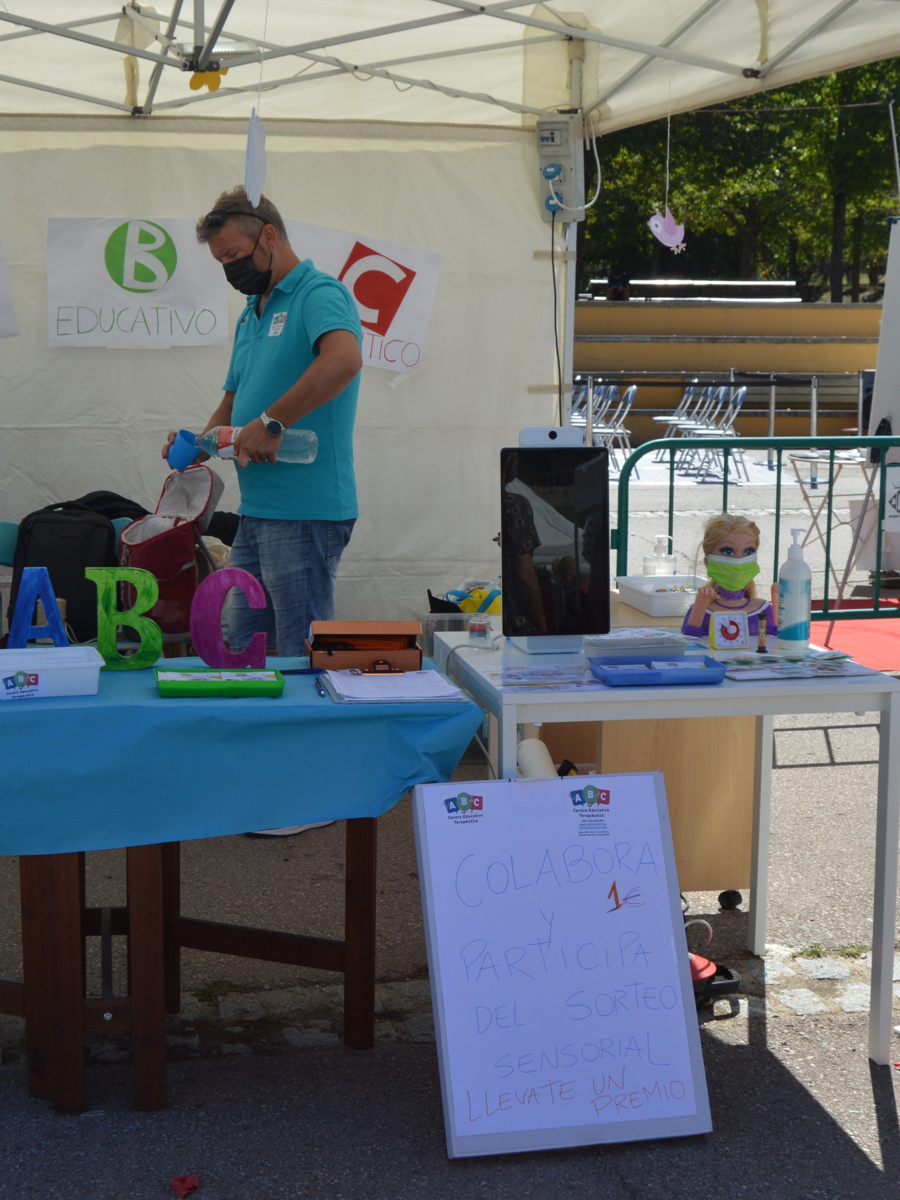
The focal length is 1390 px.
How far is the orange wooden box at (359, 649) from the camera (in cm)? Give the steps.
Opposite edges: (310, 645), (420, 646)
True size ≈ 23.6 cm
Size in pixels = √((420 − 310)² + (646 − 645)²) = 110 px
Depth = focal length × true size / size in pixels = 1390 × 23.6 / 110 = 298.2 cm
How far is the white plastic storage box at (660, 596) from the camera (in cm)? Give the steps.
Opposite edges: (616, 579), (704, 579)
True size ≈ 23.9 cm
Size in pixels = 704 − 616 = 88 px
Depth = focal length × true size / size in pixels = 1390 × 23.9 / 88 = 377.5 cm
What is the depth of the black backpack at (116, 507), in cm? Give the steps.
Opposite edges: (74, 499), (149, 513)
True size ≈ 29.6 cm
Size in pixels = √((149 − 74)² + (513 − 499)²) = 76 px
Depth = focal length × true size / size in pixels = 1390 × 29.6 / 76 = 541.4 cm
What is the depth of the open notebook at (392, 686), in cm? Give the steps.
Opposite edges: (324, 686), (456, 687)
True size ≈ 26.9 cm
Size in pixels = √((456 − 324)² + (687 − 686)²) = 132 px
Depth = focal length × true size / size in pixels = 1390 × 26.9 / 132 = 283.3 cm
